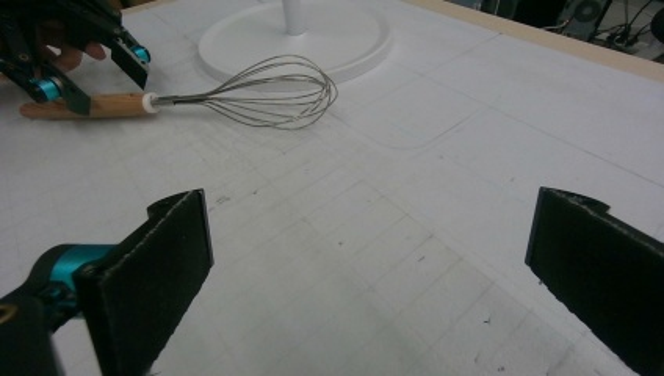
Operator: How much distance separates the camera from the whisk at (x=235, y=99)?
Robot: 0.302 m
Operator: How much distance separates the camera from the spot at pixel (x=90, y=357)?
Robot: 0.155 m
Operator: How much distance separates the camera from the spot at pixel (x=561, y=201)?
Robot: 0.078 m
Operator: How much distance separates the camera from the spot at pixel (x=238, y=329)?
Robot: 0.161 m
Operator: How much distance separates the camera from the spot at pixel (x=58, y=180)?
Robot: 0.241 m
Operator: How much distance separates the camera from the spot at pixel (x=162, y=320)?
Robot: 0.070 m
